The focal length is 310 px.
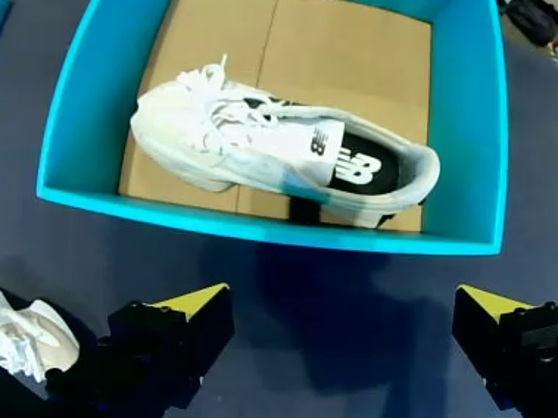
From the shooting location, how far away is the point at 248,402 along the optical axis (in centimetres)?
33.7

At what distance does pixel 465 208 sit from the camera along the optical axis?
0.25 meters

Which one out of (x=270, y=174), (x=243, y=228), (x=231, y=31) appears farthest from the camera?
(x=231, y=31)

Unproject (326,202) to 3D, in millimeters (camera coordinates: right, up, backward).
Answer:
(38, 5, -248)

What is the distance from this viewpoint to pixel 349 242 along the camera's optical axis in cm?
19.6

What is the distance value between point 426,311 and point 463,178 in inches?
7.06

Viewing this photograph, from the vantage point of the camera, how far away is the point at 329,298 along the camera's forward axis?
337 millimetres

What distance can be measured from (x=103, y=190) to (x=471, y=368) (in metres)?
0.52

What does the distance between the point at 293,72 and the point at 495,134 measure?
226mm

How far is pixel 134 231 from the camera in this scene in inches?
13.11

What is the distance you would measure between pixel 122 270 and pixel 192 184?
13.6 centimetres

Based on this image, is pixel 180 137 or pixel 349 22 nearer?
pixel 180 137

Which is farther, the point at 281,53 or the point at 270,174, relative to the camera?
the point at 281,53

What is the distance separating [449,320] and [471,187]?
0.20 meters

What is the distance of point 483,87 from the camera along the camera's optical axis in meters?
0.22

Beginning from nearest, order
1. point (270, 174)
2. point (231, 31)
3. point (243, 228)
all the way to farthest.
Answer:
point (243, 228), point (270, 174), point (231, 31)

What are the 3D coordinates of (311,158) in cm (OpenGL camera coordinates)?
(2.4, 3.8, -22.9)

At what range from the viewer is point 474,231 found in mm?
229

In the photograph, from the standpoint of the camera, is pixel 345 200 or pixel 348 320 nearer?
pixel 345 200

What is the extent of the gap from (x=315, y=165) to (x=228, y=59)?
0.19 m

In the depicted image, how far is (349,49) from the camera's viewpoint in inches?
12.97

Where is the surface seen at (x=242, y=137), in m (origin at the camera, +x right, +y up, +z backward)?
(-0.030, 0.055, -0.237)

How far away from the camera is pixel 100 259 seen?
33.3 centimetres
